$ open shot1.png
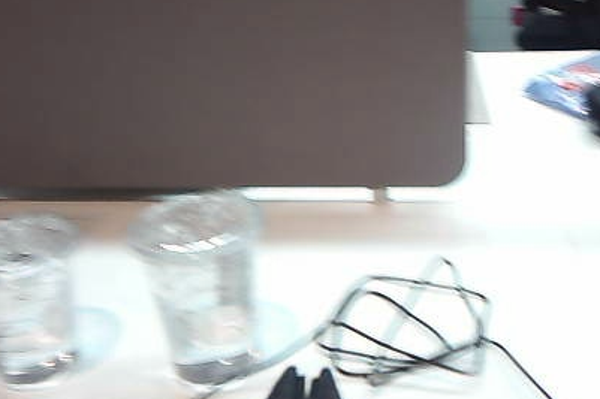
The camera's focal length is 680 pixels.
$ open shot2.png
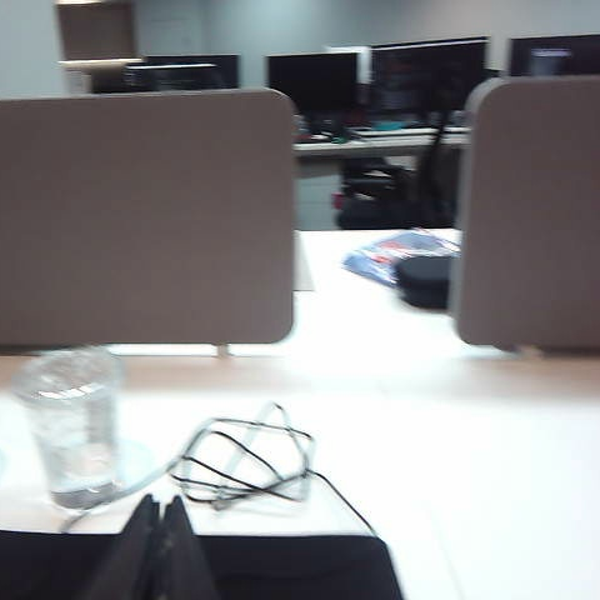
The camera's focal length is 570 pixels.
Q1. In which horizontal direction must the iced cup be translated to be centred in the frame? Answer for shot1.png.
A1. right

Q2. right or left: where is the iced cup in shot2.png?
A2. left

